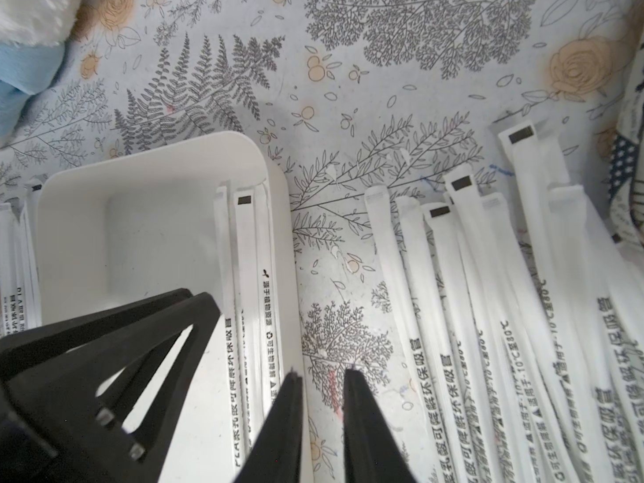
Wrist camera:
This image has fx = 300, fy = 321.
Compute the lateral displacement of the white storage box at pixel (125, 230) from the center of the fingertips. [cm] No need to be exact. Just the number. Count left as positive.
+16
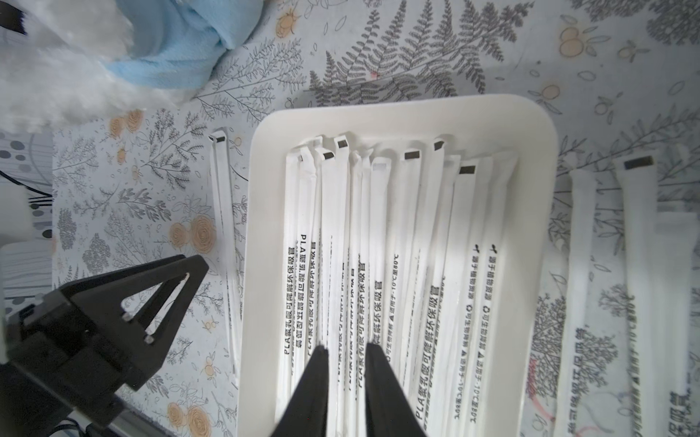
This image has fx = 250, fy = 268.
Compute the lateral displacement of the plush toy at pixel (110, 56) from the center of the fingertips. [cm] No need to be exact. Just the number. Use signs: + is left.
+15
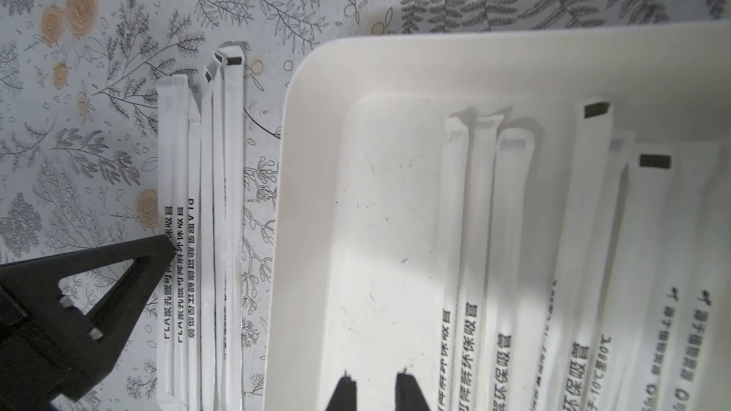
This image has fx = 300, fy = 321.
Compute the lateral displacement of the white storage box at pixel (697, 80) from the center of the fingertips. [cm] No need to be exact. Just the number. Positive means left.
-11
